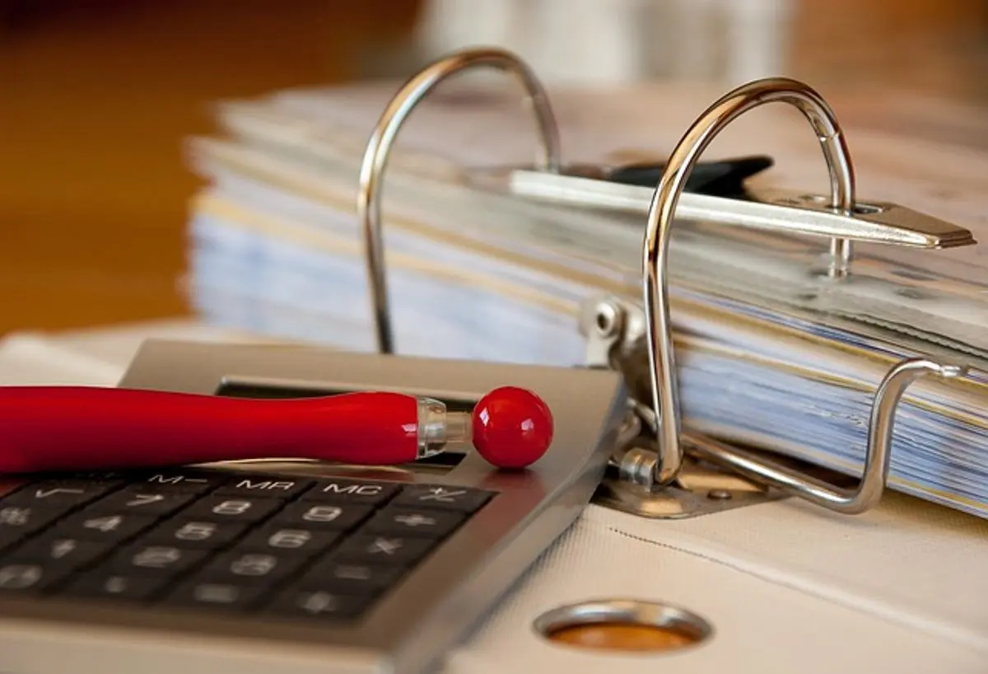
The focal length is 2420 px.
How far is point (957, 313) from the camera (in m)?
0.371
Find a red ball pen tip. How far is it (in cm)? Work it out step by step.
Position in the image: (512, 427)
Opposite edges: (487, 393), (535, 461)
Apparent size = sqrt((535 - 487)**2 + (461 - 393)**2) = 83 px
Actual size ~ 1.3 cm
Depth = focal length * actual size / apparent size = 2420 * 1.3 / 83 = 37.9 cm
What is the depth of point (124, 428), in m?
0.360
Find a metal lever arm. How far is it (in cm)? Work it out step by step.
Position in the image: (871, 454)
Opposite edges: (696, 456), (962, 372)
Apparent size = sqrt((962 - 696)**2 + (456 - 372)**2) = 279 px
Actual size ~ 4.3 cm
Depth = focal length * actual size / apparent size = 2420 * 4.3 / 279 = 37.3 cm
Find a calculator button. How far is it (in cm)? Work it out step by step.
Position in the image: (252, 568)
Opposite edges: (199, 574), (305, 563)
Apparent size = sqrt((305 - 199)**2 + (574 - 563)**2) = 107 px
Actual size ~ 1.4 cm
Depth = focal length * actual size / apparent size = 2420 * 1.4 / 107 = 31.7 cm
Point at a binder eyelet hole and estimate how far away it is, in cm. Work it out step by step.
Position in the image: (622, 627)
Opposite edges: (535, 623), (711, 629)
Apparent size = sqrt((711 - 535)**2 + (629 - 623)**2) = 176 px
Actual size ~ 2.5 cm
Depth = focal length * actual size / apparent size = 2420 * 2.5 / 176 = 34.4 cm
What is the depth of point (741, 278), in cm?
40.3
